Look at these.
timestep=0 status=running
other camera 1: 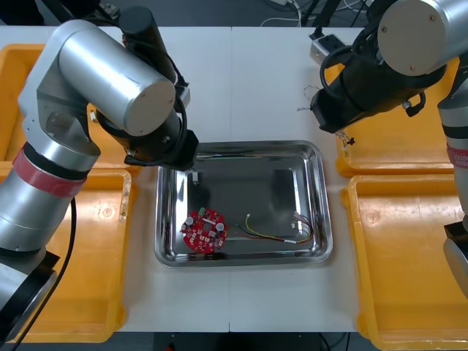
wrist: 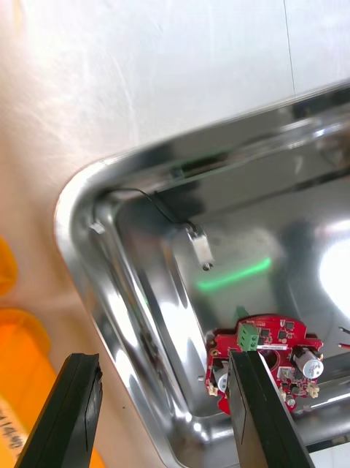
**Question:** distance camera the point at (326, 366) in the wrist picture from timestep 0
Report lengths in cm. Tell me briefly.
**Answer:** Its depth is about 23.4 cm.

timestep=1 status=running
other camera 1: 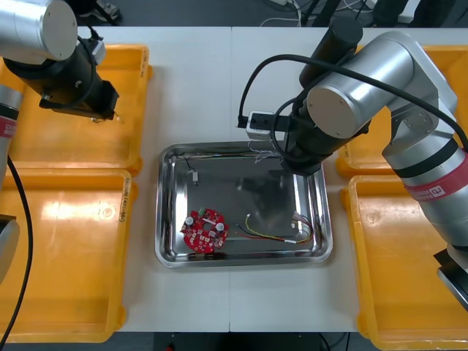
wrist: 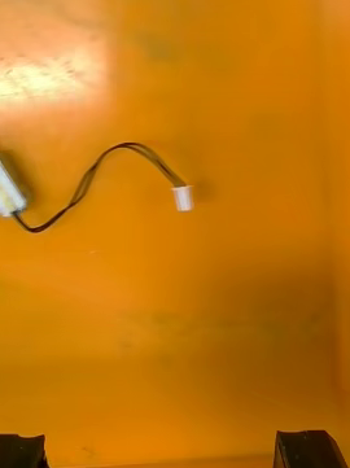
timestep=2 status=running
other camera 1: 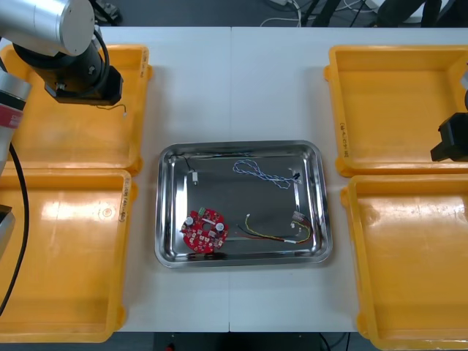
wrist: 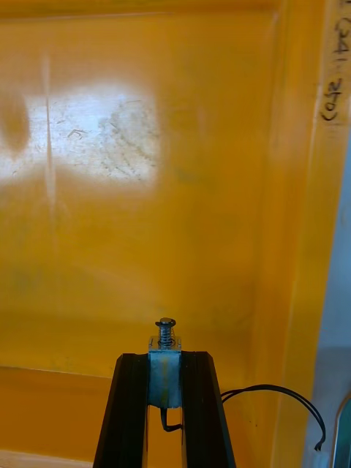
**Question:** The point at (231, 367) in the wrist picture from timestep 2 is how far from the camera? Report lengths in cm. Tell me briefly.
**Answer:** 22.3 cm from the camera.

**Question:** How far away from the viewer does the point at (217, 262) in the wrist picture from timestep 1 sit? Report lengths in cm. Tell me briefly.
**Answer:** 19.2 cm from the camera.

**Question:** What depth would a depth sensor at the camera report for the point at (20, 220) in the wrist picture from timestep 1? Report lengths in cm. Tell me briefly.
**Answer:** About 19.0 cm.

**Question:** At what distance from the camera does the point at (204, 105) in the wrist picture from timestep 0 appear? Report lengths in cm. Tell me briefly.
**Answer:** 16.5 cm or so.

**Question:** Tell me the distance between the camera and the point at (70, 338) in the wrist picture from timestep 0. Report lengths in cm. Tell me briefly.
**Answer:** 21.1 cm or so.

